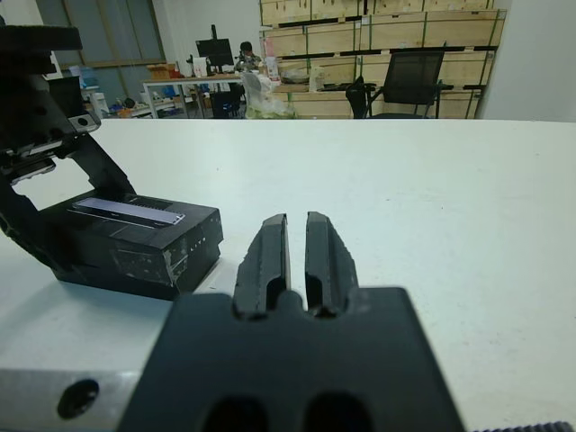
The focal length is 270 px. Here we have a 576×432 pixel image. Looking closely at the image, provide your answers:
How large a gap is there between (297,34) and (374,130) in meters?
2.387

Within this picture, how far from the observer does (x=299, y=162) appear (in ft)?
1.270

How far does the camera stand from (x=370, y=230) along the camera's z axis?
0.731 ft

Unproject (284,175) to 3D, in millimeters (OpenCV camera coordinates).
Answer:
(-16, -71, 345)

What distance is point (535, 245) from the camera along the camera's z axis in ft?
0.633

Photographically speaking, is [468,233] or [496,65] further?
[496,65]

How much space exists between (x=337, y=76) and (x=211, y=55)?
5.848 ft

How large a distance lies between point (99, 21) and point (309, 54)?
3310mm

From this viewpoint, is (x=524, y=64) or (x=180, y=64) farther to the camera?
(x=180, y=64)

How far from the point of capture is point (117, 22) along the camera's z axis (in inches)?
147.24

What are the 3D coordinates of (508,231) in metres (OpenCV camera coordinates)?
(0.167, 0.001, 0.210)

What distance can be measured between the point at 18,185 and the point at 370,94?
7.310ft

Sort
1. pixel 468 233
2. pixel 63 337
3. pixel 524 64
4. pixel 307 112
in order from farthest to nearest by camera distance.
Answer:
pixel 307 112 → pixel 524 64 → pixel 468 233 → pixel 63 337

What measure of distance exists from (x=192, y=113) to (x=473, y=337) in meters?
4.797

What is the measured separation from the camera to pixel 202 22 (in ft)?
12.319

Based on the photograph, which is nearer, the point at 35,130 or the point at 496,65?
the point at 35,130

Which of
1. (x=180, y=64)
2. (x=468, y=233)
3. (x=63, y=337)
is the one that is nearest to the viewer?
(x=63, y=337)

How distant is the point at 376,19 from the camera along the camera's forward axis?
6.787 ft

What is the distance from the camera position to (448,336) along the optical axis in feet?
0.446

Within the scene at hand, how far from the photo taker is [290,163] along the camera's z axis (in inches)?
15.16

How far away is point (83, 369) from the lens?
0.427 feet

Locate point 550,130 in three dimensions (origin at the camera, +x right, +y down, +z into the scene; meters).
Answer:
(0.446, -0.176, 0.459)

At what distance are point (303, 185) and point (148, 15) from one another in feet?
18.194
